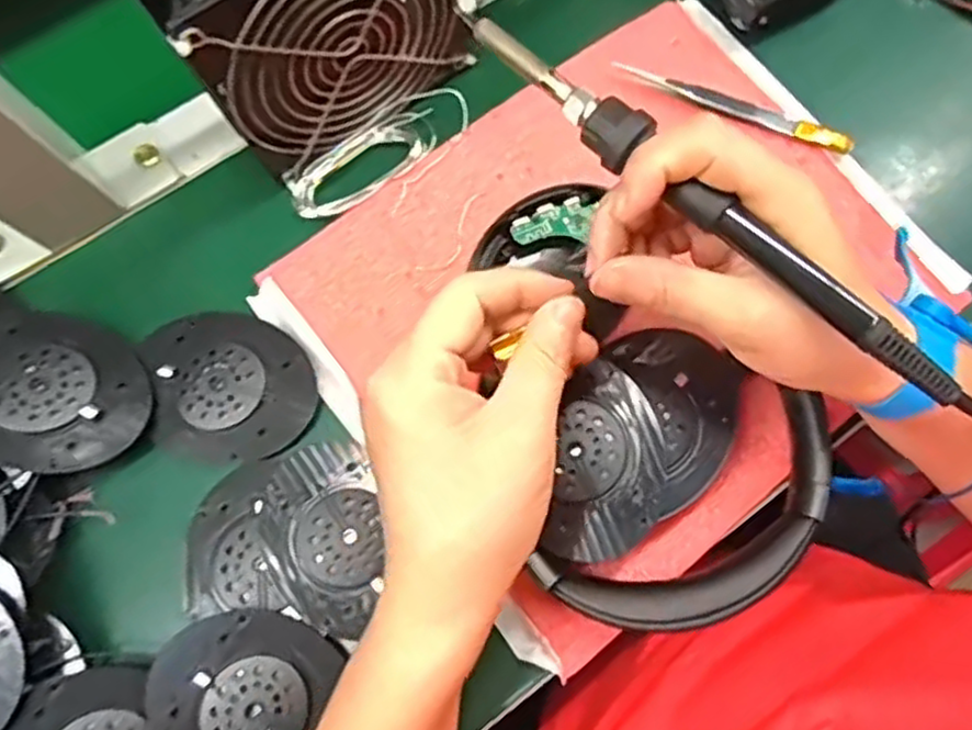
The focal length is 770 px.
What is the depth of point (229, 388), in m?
0.352
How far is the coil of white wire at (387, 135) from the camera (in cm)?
38.5
